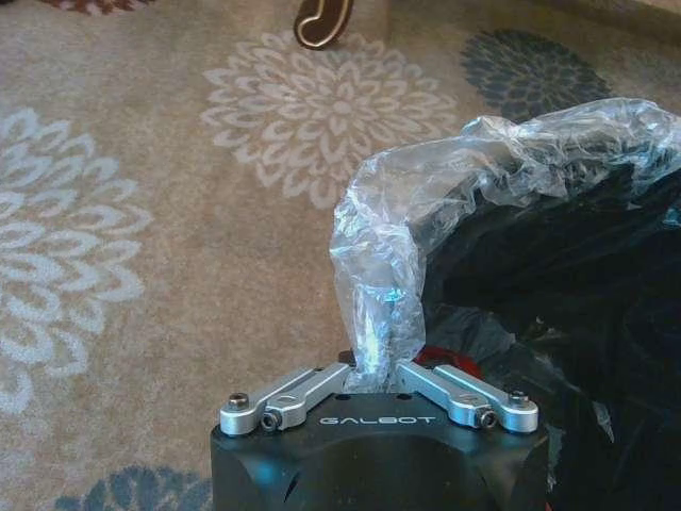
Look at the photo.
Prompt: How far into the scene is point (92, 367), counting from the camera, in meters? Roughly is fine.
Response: roughly 0.44 meters

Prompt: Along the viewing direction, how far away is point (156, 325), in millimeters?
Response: roughly 479 millimeters

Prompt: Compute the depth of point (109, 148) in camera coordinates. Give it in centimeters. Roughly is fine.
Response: roughly 58 centimeters

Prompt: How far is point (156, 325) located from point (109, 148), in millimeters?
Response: roughly 279 millimeters

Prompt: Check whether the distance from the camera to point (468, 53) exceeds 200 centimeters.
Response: no

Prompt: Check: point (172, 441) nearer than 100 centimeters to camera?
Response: yes

